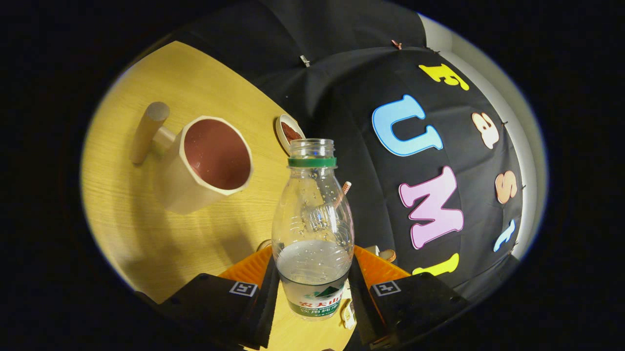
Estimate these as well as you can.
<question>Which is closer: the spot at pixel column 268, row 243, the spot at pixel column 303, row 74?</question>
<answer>the spot at pixel column 268, row 243</answer>
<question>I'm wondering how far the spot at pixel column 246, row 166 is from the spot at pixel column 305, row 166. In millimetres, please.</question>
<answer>86 mm</answer>
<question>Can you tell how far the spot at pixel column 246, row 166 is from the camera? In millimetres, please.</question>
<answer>151 mm</answer>
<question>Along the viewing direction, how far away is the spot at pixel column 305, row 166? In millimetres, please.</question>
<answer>94 mm</answer>
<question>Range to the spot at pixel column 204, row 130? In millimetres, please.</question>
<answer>122 mm</answer>
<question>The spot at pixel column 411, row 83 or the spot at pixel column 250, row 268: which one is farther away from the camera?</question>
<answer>the spot at pixel column 411, row 83</answer>
